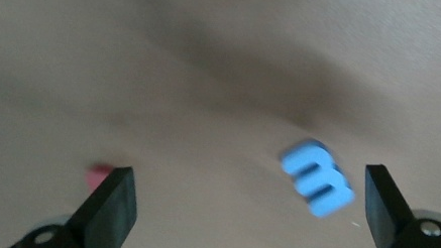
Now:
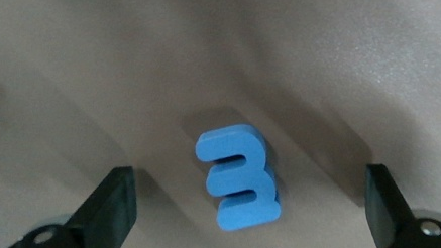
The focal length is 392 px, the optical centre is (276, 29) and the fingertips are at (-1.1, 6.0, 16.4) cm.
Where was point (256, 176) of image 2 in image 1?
[330, 175]
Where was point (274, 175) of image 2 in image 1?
[343, 171]
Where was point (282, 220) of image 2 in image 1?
[357, 200]
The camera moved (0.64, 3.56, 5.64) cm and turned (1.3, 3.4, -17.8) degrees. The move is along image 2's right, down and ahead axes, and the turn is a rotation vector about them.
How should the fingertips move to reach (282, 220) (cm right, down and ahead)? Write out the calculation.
Same point in image 1: (357, 200)
Lens distortion: too large to triangulate
Depth ~ 14.7 cm
Right of the camera = (x - centre x) * depth / focal length = (282 - 276) * 14.7 / 392 = 0.2 cm
Down from the camera = (y - centre y) * depth / focal length = (220 - 29) * 14.7 / 392 = 7.2 cm
Offset = (right, down, depth) - fingertips = (0.2, 7.2, 14.7) - (-1.1, 6.0, 16.4) = (1.3, 1.2, -1.7) cm
Would the fingertips close on that exact spot? maybe
